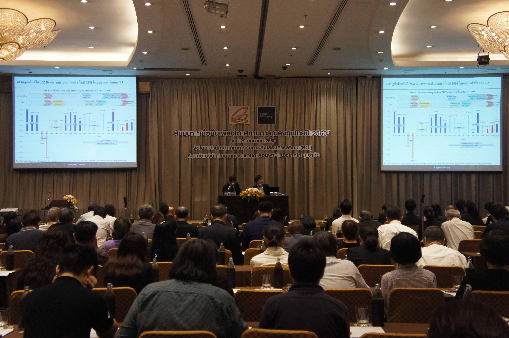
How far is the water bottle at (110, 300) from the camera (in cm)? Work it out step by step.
Endpoints: (107, 284), (114, 316)
Physical size ≈ 19.1 cm
Apparent size = sqrt((114 - 107)^2 + (316 - 284)^2) = 33 px
Focal length ≈ 680 px
Depth = focal length * physical size / apparent size = 680 * 19.1 / 33 = 393.6 cm
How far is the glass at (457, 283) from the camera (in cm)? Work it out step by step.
Endpoints: (457, 275), (457, 289)
Physical size ≈ 11.2 cm
Apparent size = 289 - 275 = 14 px
Depth = focal length * physical size / apparent size = 680 * 11.2 / 14 = 544.0 cm
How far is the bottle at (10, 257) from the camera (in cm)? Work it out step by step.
Endpoints: (10, 244), (9, 270)
Physical size ≈ 24.2 cm
Apparent size = sqrt((10 - 9)^2 + (270 - 244)^2) = 26 px
Depth = focal length * physical size / apparent size = 680 * 24.2 / 26 = 632.9 cm
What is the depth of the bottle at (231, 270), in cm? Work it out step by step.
Endpoints: (231, 257), (231, 287)
Physical size ≈ 25.8 cm
Apparent size = 287 - 257 = 30 px
Depth = focal length * physical size / apparent size = 680 * 25.8 / 30 = 584.8 cm
